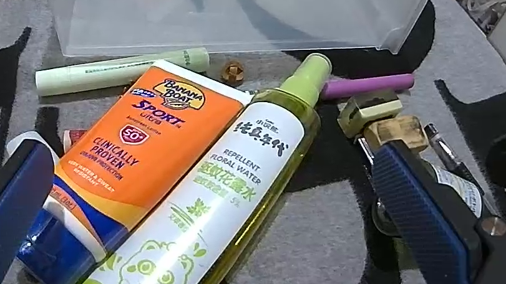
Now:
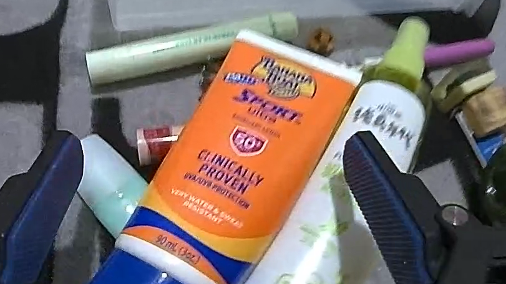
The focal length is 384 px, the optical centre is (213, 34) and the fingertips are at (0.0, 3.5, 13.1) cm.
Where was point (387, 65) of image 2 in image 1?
[278, 90]
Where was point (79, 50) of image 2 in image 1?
[32, 70]
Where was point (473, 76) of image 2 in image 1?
[374, 104]
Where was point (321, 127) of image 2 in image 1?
[202, 133]
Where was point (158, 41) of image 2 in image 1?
[93, 65]
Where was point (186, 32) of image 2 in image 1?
[116, 60]
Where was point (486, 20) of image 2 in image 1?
[413, 58]
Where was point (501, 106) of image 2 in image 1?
[408, 132]
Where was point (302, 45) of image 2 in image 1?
[214, 74]
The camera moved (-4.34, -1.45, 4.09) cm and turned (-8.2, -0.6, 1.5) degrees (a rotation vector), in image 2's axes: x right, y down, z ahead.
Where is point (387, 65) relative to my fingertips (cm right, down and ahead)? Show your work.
In image 1: (278, 90)
Lens distortion: too large to triangulate
Estimated depth ≈ 16.4 cm
Right of the camera ≈ 8.1 cm
Down from the camera ≈ 1.4 cm
From the fingertips = (right, down, depth) - fingertips = (8.1, 1.4, 16.4) - (0.0, 3.5, 13.1) = (8.1, -2.1, 3.3) cm
Would the fingertips close on that exact spot? no
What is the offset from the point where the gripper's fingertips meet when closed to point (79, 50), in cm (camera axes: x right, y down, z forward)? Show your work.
In image 1: (32, 70)
Lens distortion: too large to triangulate
Estimated depth ≈ 18.1 cm
Right of the camera ≈ -6.6 cm
Down from the camera ≈ 0.8 cm
From the fingertips = (right, down, depth) - fingertips = (-6.6, 0.8, 18.1) - (0.0, 3.5, 13.1) = (-6.6, -2.7, 5.0) cm
Would the fingertips close on that exact spot? no
